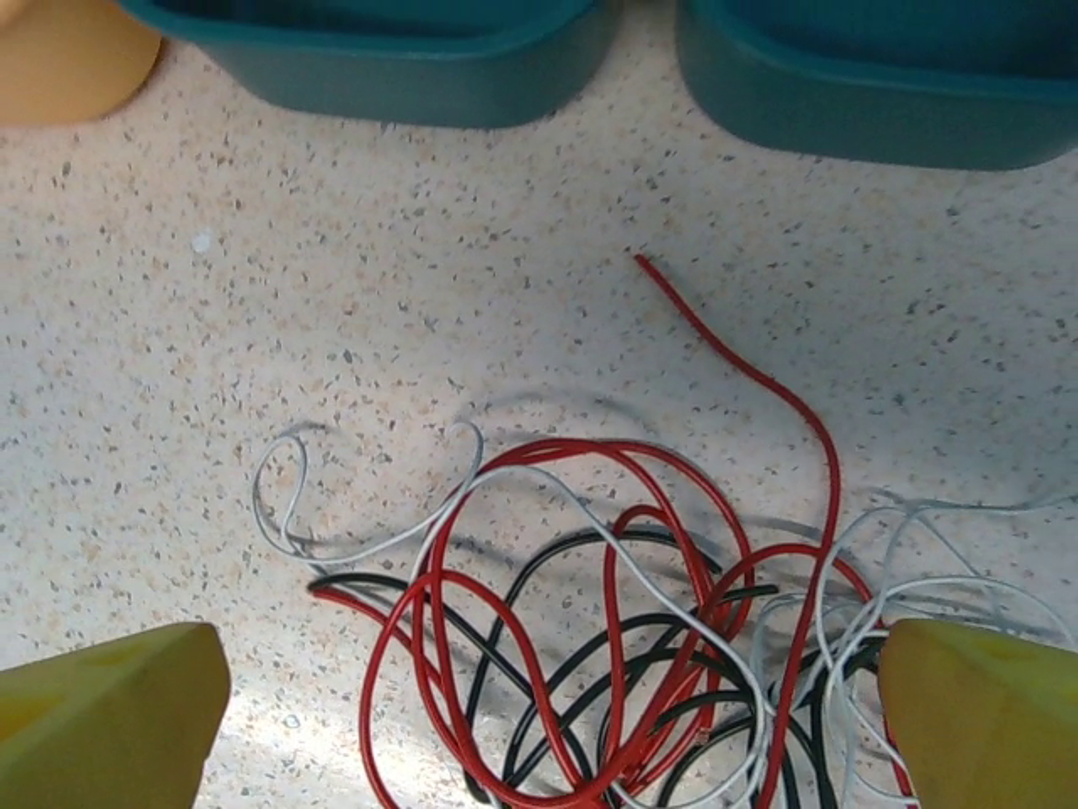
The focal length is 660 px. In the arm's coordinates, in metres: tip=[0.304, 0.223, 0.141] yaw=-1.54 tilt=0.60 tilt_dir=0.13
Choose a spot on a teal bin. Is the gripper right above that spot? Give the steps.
Teal bin: at (915, 83)
Going straight down, the gripper lands at: (576, 566)
Gap right in the image ≈ 0.088 m
Gap up in the image ≈ 0.124 m
Image right, in the arm's axes = (cos(yaw), sin(yaw)) = (cos(-1.54), sin(-1.54)) = (0.031, -1.000)
Image up, in the arm's axes = (-sin(yaw), cos(yaw)) = (1.000, 0.031)
Move = gap right · image right + gap up · image up = 0.088 · (0.031, -1.000) + 0.124 · (1.000, 0.031) = (0.127, -0.084) m
New position = tip + move = (0.304, 0.223) + (0.127, -0.084) = (0.431, 0.139) m
Distance to move = √(0.127² + (-0.084)²) = 0.152 m
Lined up (within 0.02 m)? 0.152 ≥ 0.02, so no
